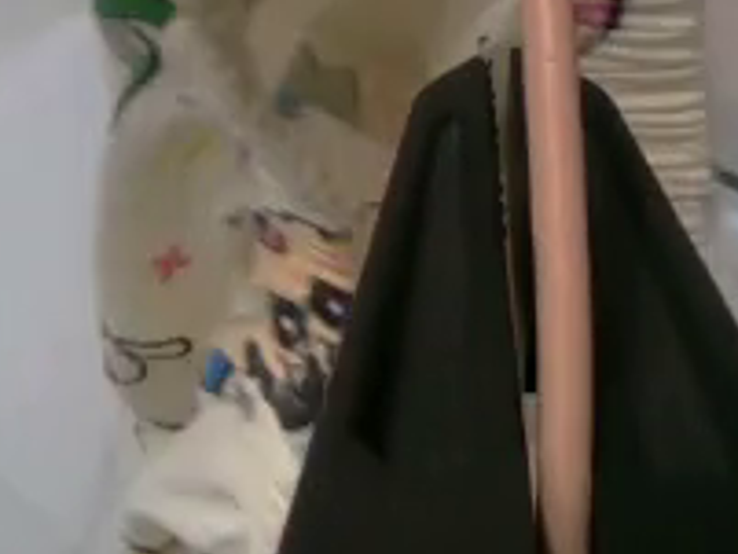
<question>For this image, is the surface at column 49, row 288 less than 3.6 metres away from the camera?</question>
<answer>Yes</answer>
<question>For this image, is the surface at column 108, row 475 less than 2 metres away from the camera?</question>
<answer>Yes</answer>
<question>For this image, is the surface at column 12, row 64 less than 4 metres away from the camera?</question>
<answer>Yes</answer>
